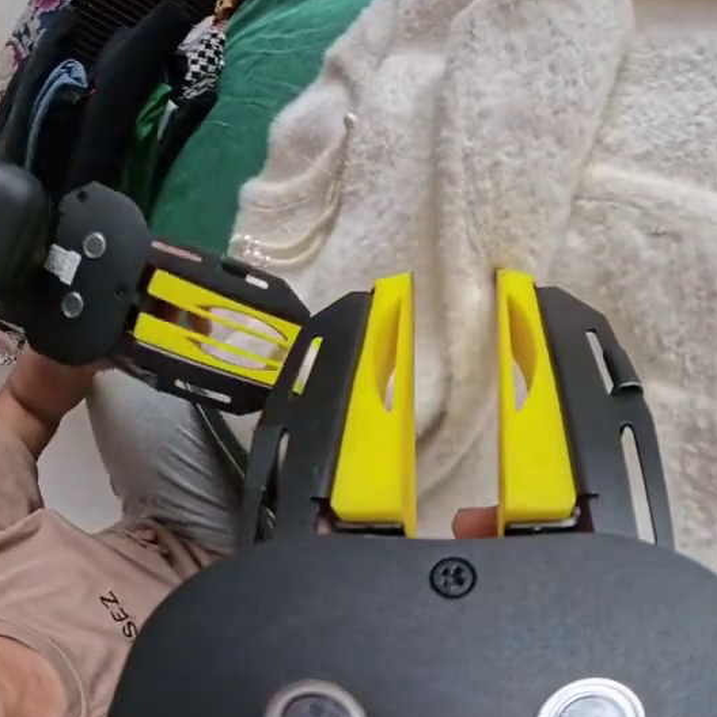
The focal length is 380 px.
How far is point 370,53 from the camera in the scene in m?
0.306

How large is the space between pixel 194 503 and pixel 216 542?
0.185 feet

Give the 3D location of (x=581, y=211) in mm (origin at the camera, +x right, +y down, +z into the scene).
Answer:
(123, -81, 176)

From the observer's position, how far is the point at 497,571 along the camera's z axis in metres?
0.049

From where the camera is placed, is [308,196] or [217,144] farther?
[217,144]

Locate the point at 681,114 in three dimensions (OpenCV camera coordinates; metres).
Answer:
(0.173, -0.132, 0.128)

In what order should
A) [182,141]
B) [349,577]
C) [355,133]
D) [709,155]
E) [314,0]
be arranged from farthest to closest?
[182,141] > [314,0] > [355,133] > [709,155] > [349,577]

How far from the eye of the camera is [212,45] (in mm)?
621

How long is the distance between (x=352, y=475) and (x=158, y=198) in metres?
0.852

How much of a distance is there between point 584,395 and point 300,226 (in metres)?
0.320

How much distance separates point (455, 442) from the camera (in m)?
0.203

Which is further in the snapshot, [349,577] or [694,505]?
[694,505]

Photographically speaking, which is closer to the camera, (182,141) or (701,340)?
(701,340)

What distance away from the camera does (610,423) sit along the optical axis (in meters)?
0.066

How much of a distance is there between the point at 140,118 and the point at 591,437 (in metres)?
0.848

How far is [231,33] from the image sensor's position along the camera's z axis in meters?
0.720

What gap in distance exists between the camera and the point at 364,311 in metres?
0.104

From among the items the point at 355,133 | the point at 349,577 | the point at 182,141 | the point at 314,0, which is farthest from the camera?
the point at 182,141

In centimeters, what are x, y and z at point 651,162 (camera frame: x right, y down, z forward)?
(15.5, -10.4, 14.5)

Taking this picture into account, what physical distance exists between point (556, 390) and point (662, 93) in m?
0.212

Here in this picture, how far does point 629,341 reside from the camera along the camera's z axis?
0.157 meters

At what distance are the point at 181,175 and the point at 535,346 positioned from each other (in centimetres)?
77.7

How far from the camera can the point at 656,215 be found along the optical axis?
0.474 feet
